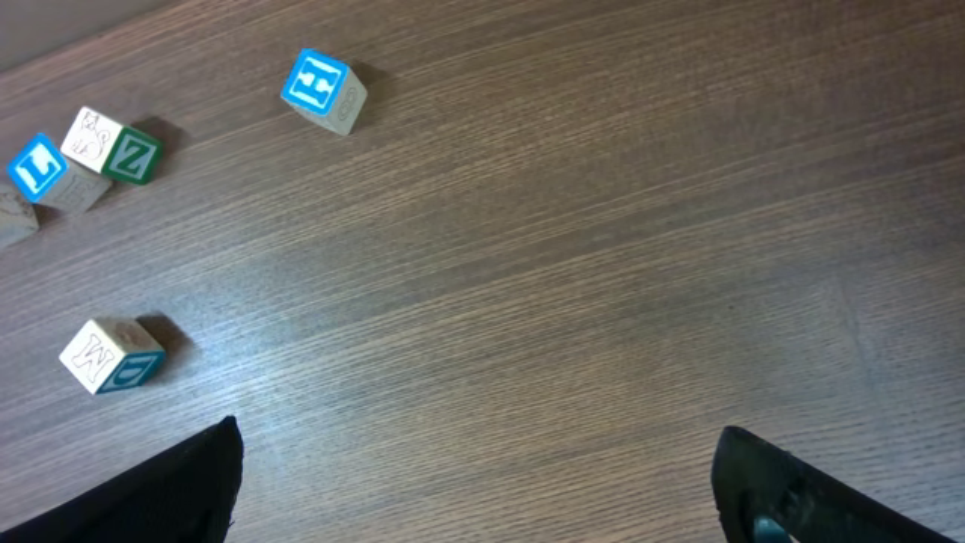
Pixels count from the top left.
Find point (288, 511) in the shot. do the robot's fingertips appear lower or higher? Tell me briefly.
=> In the shot, the robot's fingertips appear higher than point (288, 511).
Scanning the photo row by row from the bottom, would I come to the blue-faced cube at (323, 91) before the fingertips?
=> No.
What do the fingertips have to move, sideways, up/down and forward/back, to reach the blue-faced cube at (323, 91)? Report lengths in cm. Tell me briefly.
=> 8 centimeters left, 5 centimeters up and 20 centimeters forward, relative to the hand.
